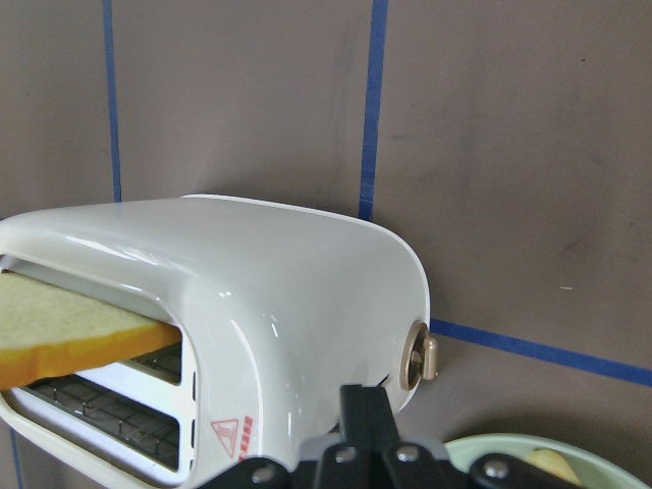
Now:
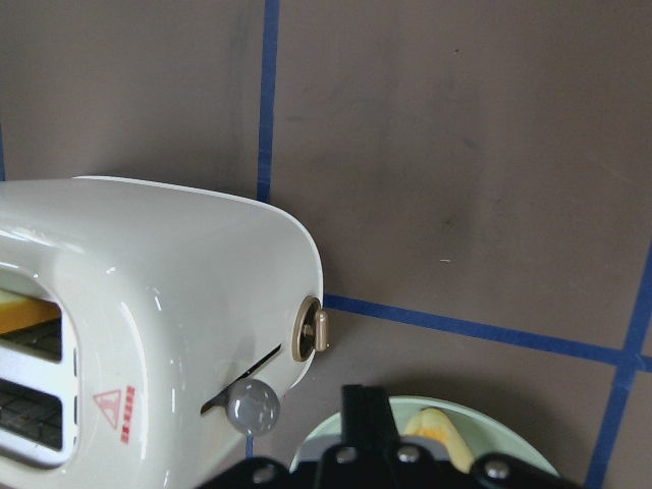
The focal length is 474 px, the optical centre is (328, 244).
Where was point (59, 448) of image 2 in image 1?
[176, 469]
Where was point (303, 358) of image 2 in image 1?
[410, 386]
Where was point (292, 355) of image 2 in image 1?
[400, 383]
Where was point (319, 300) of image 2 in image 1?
[426, 325]
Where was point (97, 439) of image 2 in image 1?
[212, 464]
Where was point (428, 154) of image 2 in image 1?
[549, 172]
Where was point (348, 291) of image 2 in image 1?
[456, 317]
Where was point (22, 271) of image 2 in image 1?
[146, 294]
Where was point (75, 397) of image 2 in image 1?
[193, 421]
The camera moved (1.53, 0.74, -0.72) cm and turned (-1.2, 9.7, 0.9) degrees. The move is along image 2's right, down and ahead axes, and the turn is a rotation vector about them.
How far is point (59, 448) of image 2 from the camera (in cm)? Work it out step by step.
In image 1: (176, 469)
Lens distortion: small
With the camera's turn undone = (176, 469) rotated by (1.2, -9.7, -0.9) degrees = (87, 476)
Shift in x = 87 − 59 = 28 px
Pixels from centre = 87 − 328 = -241 px
Depth = (focal length × move right − pixels from centre × move ahead) ÷ shift = (474 × 1.53 − (-241) × (-0.72)) ÷ 28 = (725.22 − 173.52) ÷ 28 = 551.7 ÷ 28 = 19.7 cm
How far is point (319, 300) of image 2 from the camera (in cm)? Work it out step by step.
In image 1: (426, 325)
Lens distortion: small
With the camera's turn undone = (426, 325) rotated by (1.2, -9.7, -0.9) degrees = (345, 312)
Shift in x = 345 − 319 = 26 px
Pixels from centre = 345 − 328 = 17 px
Depth = (focal length × move right − pixels from centre × move ahead) ÷ shift = (474 × 1.53 − 17 × (-0.72)) ÷ 26 = (725.22 − (-12.24)) ÷ 26 = 737.46 ÷ 26 = 28.4 cm
